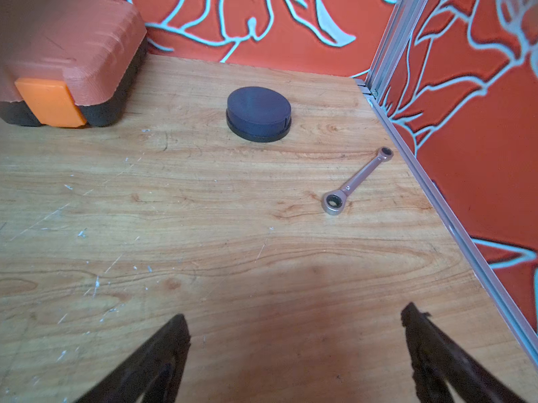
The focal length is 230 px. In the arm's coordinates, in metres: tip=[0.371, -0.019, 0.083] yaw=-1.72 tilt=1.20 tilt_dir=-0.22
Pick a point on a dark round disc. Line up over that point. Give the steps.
Dark round disc: at (257, 112)
Going straight down, the gripper lands at: (278, 356)
Offset right in the image: about -0.043 m
Offset up in the image: about 0.225 m
Image right, in the arm's axes = (cos(yaw), sin(yaw)) = (cos(-1.72), sin(-1.72)) = (-0.149, -0.989)
Image up, in the arm's axes = (-sin(yaw), cos(yaw)) = (0.989, -0.149)
Move = offset right * image right + offset up * image up = -0.043 * (-0.149, -0.989) + 0.225 * (0.989, -0.149) = (0.229, 0.009) m
Target = tip + move = (0.371, -0.019) + (0.229, 0.009) = (0.600, -0.010) m
Distance to move = sqrt(0.229^2 + 0.009^2) = 0.229 m
Lined up before the move (within 0.02 m)? 0.229 >= 0.02, so no
